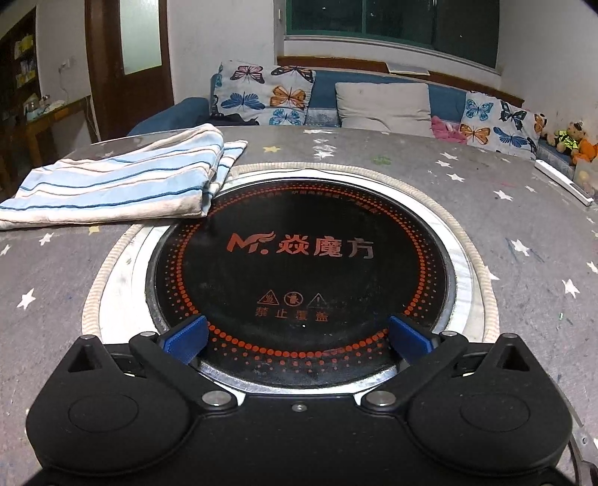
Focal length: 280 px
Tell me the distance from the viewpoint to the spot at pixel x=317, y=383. Roughly 12.6 cm.
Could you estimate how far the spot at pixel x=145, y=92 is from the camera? Roughly 189.3 cm.
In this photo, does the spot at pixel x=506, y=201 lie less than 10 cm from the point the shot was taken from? Nope.
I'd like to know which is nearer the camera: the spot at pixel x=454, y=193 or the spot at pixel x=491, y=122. The spot at pixel x=454, y=193.
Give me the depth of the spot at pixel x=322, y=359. Roughly 13.8 cm.
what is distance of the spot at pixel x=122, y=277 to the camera Roughly 18.0 cm.
